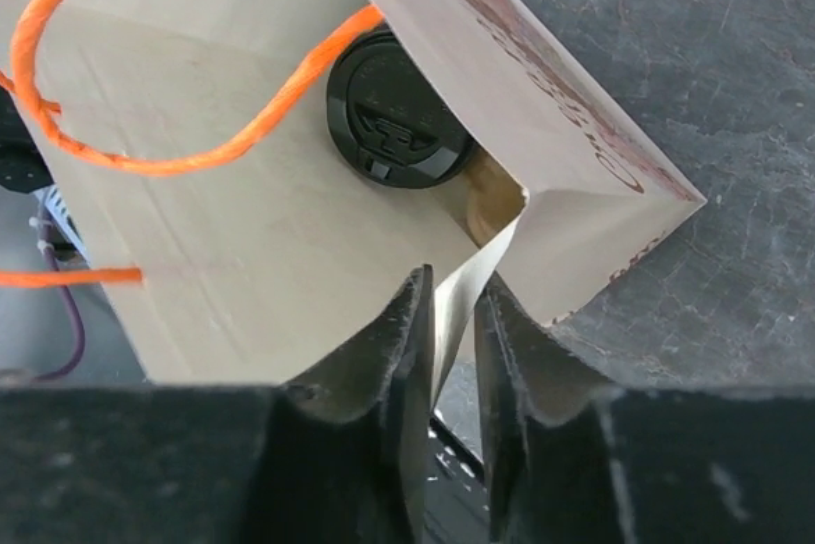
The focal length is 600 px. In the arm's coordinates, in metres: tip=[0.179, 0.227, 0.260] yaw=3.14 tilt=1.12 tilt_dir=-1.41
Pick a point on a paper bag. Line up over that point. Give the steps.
Paper bag: pixel (273, 244)
Going straight down, the gripper lands at: (453, 279)
Gap right in the image ~ -0.099 m
Gap up in the image ~ 0.024 m
Image right, in the arm's axes = (cos(yaw), sin(yaw)) = (cos(3.14), sin(3.14)) = (-1.000, 0.002)
Image up, in the arm's axes = (-sin(yaw), cos(yaw)) = (-0.002, -1.000)
Move = gap right * image right + gap up * image up = -0.099 * (-1.000, 0.002) + 0.024 * (-0.002, -1.000) = (0.099, -0.024) m
Goal = tip + move = (0.179, 0.227) + (0.099, -0.024) = (0.278, 0.203) m
Distance to move = sqrt(0.099**2 + (-0.024)**2) = 0.102 m
Lined up to begin with (within 0.02 m)? 0.102 >= 0.02, so no
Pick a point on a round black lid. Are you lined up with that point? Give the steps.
Round black lid: pixel (404, 141)
Going straight down, the gripper lands at: (453, 279)
Gap right in the image ~ -0.077 m
Gap up in the image ~ 0.090 m
Image right, in the arm's axes = (cos(yaw), sin(yaw)) = (cos(3.14), sin(3.14)) = (-1.000, 0.002)
Image up, in the arm's axes = (-sin(yaw), cos(yaw)) = (-0.002, -1.000)
Move = gap right * image right + gap up * image up = -0.077 * (-1.000, 0.002) + 0.090 * (-0.002, -1.000) = (0.077, -0.090) m
Goal = tip + move = (0.179, 0.227) + (0.077, -0.090) = (0.256, 0.137) m
Distance to move = sqrt(0.077**2 + (-0.090)**2) = 0.118 m
Lined up (within 0.02 m)? 0.118 >= 0.02, so no
